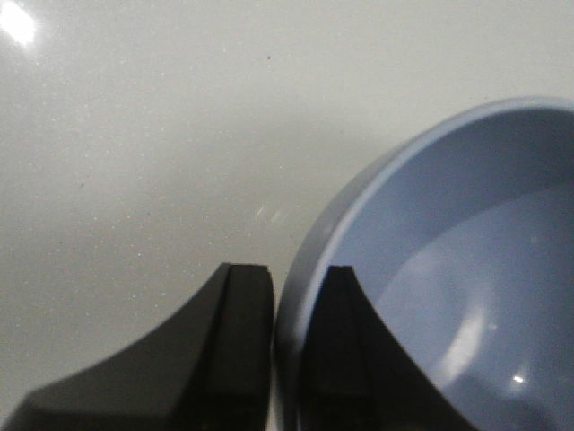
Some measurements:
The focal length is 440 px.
Question: From where this photo was taken, how far away is the spot at 189,259?
Answer: 0.188 metres

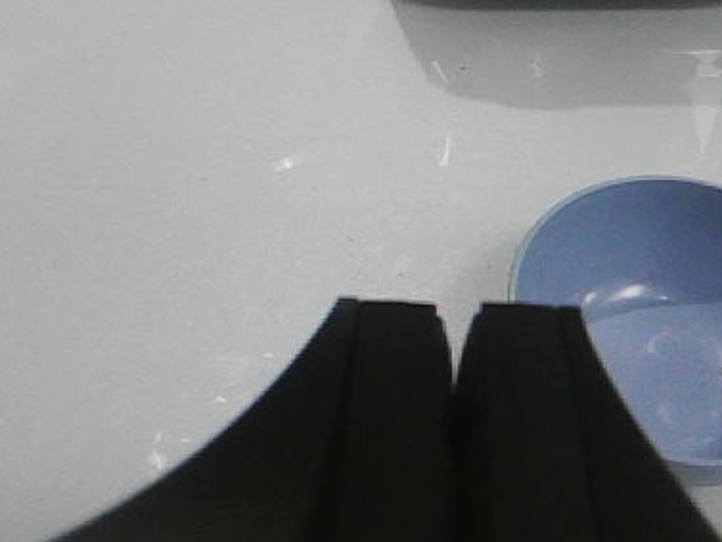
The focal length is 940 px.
Question: From where this photo was taken, how far away is the spot at 94,146?
Answer: 0.521 metres

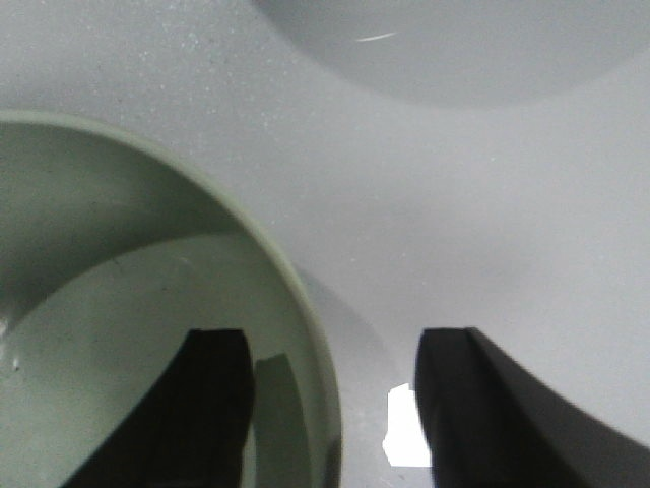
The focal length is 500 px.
Question: From where this photo was taken, how far away is the spot at 489,296?
Answer: 0.164 metres

